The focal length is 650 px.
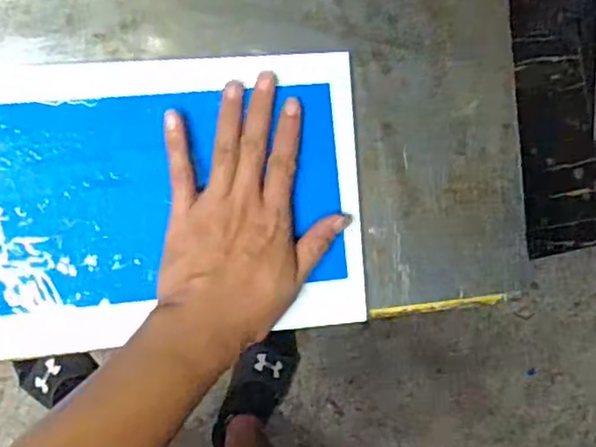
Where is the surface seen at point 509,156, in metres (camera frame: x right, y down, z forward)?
(0.165, -0.052, 0.501)

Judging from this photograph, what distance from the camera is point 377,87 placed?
1.591ft

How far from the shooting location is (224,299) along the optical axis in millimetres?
410

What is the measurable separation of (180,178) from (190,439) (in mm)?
932

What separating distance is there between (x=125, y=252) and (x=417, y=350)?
3.032 feet

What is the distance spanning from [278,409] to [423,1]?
932 millimetres

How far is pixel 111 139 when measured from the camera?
460 millimetres

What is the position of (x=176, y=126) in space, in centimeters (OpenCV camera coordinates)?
(-8.3, -6.7, 44.4)

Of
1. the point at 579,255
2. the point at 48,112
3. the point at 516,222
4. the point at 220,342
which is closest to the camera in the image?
the point at 220,342

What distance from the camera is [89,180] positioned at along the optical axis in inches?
18.18

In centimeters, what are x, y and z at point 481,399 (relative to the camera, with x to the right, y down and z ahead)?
(37.1, 35.7, 130.9)

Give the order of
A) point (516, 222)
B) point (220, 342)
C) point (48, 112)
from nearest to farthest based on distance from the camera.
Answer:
1. point (220, 342)
2. point (48, 112)
3. point (516, 222)

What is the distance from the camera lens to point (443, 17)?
487mm

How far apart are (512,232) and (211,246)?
0.239 meters

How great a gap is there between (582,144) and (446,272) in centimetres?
29.3

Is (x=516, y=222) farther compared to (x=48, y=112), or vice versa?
(x=516, y=222)

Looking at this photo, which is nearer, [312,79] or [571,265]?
[312,79]

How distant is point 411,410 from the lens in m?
1.297

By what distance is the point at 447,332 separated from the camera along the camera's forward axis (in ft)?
4.207

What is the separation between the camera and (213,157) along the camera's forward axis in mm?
453

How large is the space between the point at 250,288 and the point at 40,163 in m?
0.176

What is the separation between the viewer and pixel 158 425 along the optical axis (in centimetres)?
35.5

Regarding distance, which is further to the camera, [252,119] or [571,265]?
[571,265]
